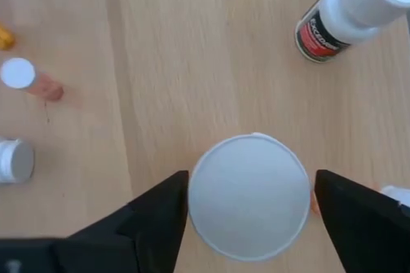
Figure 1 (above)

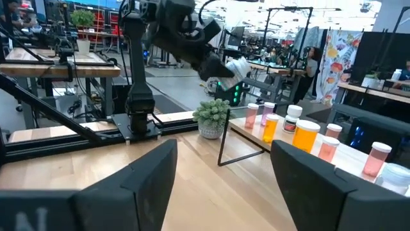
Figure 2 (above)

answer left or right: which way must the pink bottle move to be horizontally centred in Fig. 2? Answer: left
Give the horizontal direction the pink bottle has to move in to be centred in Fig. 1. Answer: right
